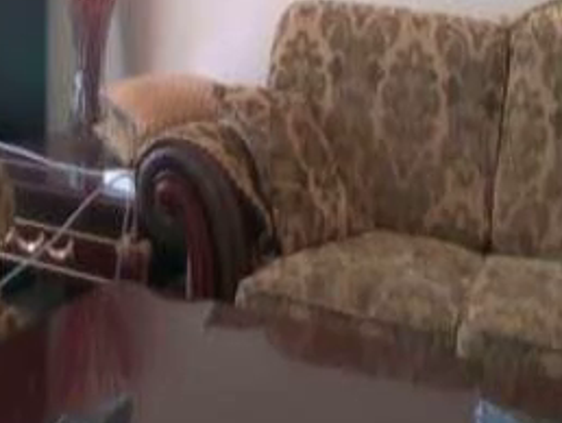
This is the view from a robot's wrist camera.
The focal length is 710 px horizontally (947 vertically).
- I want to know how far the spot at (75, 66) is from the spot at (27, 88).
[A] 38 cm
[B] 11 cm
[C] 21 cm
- [C] 21 cm
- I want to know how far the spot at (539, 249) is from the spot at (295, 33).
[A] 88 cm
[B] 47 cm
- [A] 88 cm
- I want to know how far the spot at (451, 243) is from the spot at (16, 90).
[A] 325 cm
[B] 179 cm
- [B] 179 cm
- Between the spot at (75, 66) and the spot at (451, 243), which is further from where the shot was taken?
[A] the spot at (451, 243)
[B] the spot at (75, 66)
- [B] the spot at (75, 66)
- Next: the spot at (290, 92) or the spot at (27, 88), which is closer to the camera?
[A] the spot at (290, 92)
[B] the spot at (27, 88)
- [A] the spot at (290, 92)
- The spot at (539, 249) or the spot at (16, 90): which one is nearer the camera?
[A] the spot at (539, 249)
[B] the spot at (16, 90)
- [A] the spot at (539, 249)
